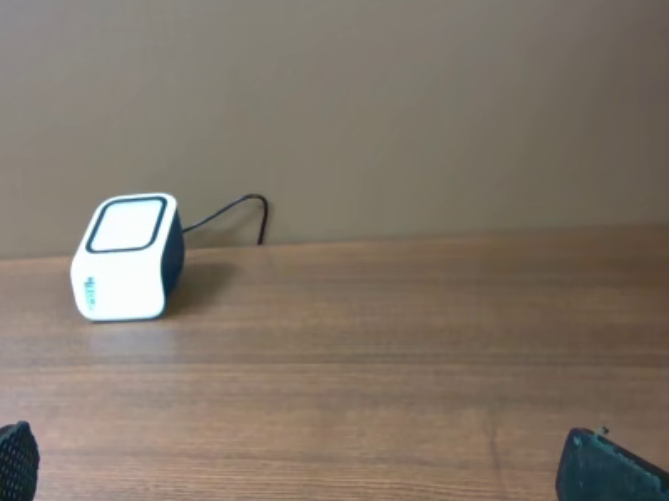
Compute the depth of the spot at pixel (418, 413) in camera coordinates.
Somewhere near 0.365 meters.

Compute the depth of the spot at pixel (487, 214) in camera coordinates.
Somewhere near 0.614 meters.

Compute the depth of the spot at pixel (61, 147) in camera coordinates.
Somewhere near 0.606 meters.

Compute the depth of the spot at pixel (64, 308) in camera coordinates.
Somewhere near 0.534 meters.

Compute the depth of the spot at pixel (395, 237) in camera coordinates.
Somewhere near 0.632 meters.

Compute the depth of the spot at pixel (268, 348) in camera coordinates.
Somewhere near 0.446 meters.

